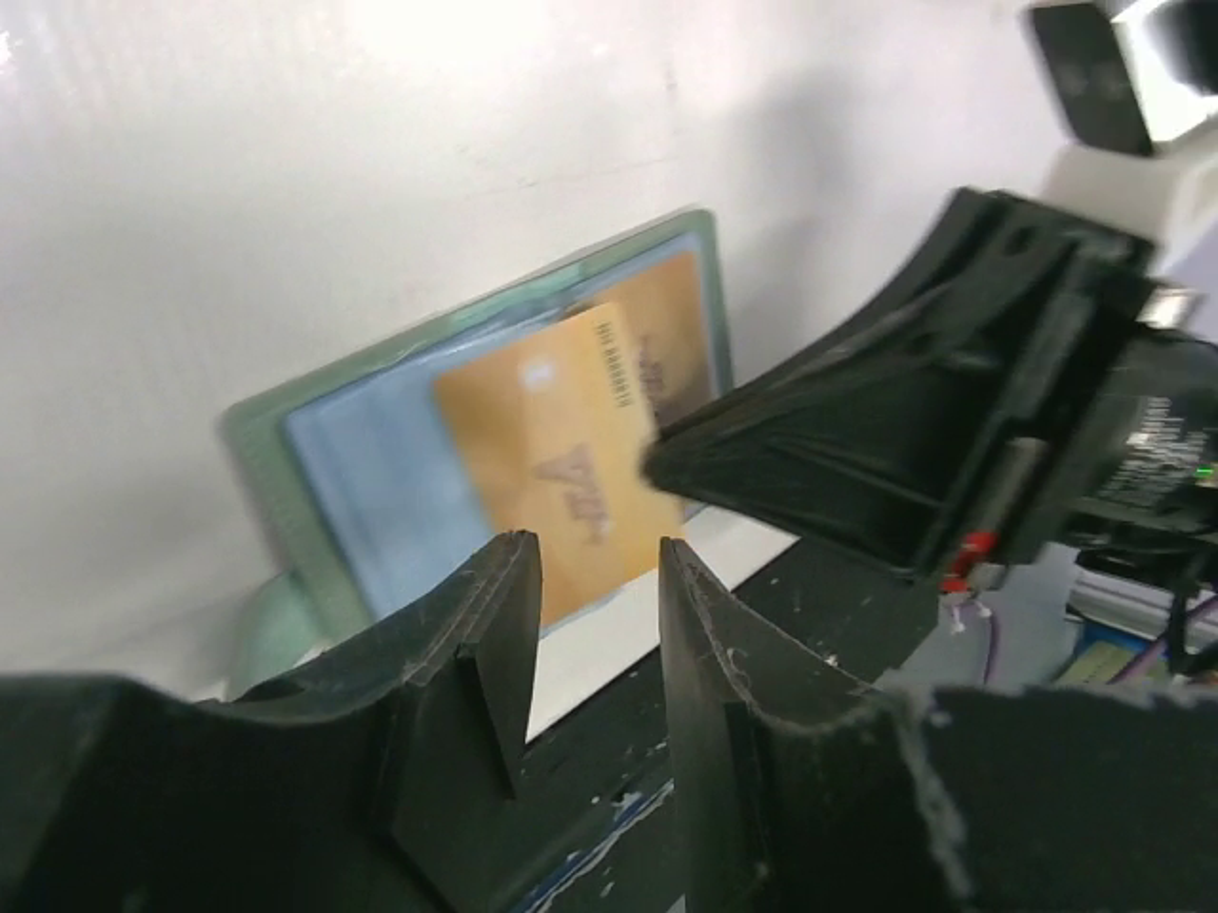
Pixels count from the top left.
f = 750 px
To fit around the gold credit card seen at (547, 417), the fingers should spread 55 mm.
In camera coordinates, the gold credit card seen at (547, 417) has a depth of 203 mm.
